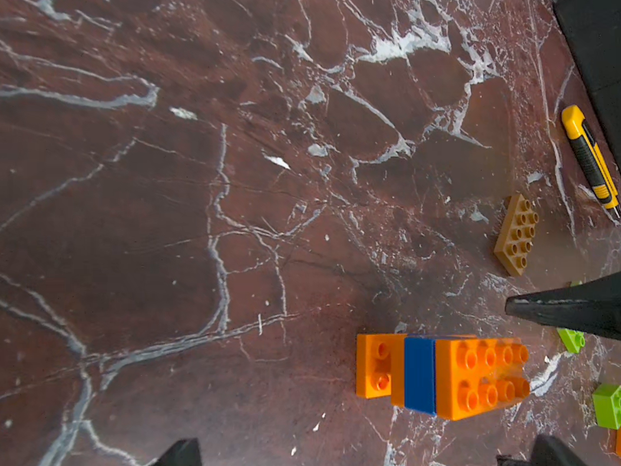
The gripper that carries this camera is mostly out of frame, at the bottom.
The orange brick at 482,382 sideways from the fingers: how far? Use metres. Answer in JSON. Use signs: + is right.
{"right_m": 0.056}

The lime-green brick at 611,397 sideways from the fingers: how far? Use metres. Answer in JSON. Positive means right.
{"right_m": 0.252}

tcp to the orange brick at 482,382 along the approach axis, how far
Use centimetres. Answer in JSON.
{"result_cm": 7.4}

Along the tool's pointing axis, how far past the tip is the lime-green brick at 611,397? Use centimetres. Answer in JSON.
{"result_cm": 22.4}

